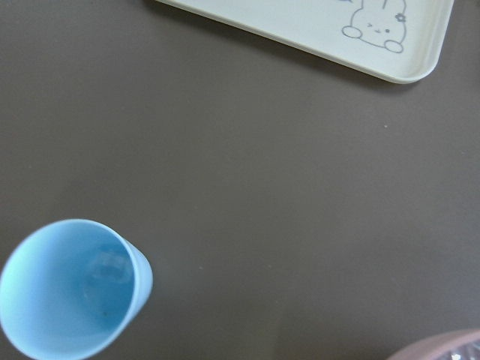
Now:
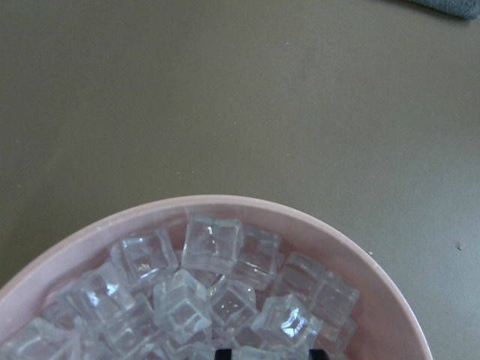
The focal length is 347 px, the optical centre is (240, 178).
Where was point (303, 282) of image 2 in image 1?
out of view
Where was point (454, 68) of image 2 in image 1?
out of view
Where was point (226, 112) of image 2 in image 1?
[425, 221]
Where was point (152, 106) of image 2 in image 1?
[365, 223]
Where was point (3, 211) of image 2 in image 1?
[270, 324]
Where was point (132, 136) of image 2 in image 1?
[354, 251]
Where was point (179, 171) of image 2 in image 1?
[395, 277]
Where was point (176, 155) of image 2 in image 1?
[391, 263]
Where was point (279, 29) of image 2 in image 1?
[455, 141]
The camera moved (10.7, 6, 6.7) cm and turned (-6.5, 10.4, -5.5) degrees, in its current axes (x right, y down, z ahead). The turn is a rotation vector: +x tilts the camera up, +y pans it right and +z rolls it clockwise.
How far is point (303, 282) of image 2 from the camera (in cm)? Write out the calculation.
Same point in image 1: out of view, so can't triangulate
Estimated depth ≈ 17.9 cm
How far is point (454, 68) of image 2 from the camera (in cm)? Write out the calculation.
Same point in image 1: out of view, so can't triangulate
Estimated depth ≈ 30.1 cm
